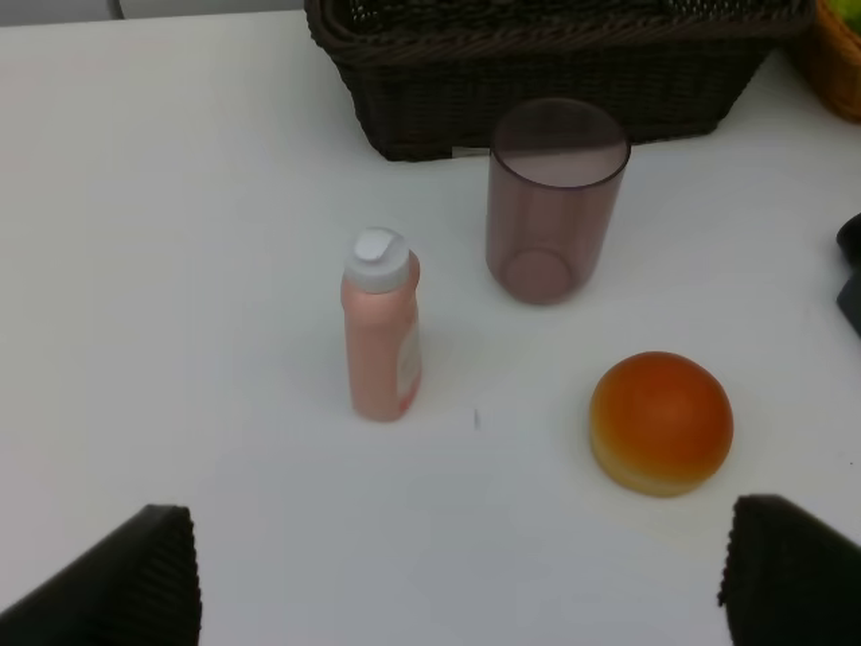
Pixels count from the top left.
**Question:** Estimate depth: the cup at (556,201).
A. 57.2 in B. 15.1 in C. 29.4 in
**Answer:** B. 15.1 in

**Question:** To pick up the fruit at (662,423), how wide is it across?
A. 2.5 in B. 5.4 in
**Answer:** A. 2.5 in

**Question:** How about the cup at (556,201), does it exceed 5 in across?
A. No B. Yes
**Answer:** A. No

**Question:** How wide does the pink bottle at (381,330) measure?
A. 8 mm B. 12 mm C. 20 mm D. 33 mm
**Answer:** D. 33 mm

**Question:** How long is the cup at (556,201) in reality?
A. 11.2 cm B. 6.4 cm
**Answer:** A. 11.2 cm

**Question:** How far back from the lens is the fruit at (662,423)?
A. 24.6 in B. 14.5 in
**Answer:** B. 14.5 in

